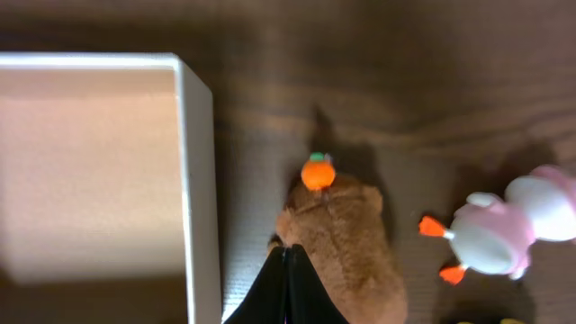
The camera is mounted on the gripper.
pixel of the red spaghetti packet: Not in frame.
pixel of the pink-and-white duck toy: <504, 229>
